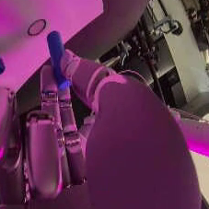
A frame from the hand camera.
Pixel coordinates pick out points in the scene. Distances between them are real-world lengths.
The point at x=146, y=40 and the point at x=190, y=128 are thirty-eight centimetres apart.
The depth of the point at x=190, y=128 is thirty-nine centimetres.
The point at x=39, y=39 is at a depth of fourteen centimetres.
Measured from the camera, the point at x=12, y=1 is seven centimetres away.
